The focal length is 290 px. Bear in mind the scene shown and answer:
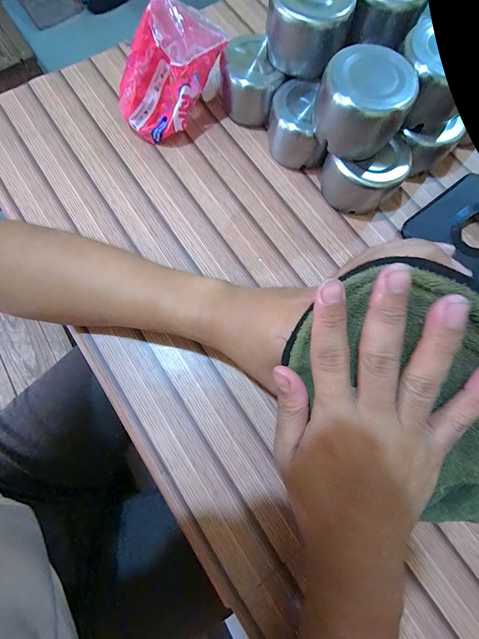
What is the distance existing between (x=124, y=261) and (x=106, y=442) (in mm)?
303

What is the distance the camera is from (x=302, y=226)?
0.328 meters

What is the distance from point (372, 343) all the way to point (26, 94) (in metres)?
0.505

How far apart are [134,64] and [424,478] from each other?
438 millimetres

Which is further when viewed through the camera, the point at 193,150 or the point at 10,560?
the point at 193,150

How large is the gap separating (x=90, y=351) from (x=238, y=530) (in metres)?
0.215

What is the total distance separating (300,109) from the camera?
0.311m

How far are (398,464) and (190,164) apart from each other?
0.352 meters

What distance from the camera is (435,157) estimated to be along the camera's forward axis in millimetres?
324

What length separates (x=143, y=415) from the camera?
0.889 ft

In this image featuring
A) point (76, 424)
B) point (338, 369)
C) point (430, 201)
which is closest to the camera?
point (338, 369)

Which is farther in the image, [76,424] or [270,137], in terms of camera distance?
[76,424]

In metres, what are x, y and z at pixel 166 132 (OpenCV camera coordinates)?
(-0.084, -0.216, 0.331)

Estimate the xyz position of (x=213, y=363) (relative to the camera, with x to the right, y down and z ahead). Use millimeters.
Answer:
(-25, 43, 282)

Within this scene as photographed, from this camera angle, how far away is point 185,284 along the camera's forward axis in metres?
0.236

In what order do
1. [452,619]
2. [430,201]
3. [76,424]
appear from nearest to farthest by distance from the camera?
[452,619]
[430,201]
[76,424]

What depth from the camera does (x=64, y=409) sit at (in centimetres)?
37.5

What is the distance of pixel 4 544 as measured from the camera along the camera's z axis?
0.242 meters

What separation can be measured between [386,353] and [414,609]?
24.5cm

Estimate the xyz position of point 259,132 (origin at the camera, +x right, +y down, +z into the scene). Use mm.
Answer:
(25, -230, 354)

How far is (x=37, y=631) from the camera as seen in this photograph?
9.39 inches

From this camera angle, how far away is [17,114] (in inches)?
13.91

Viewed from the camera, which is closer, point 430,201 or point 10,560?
point 10,560
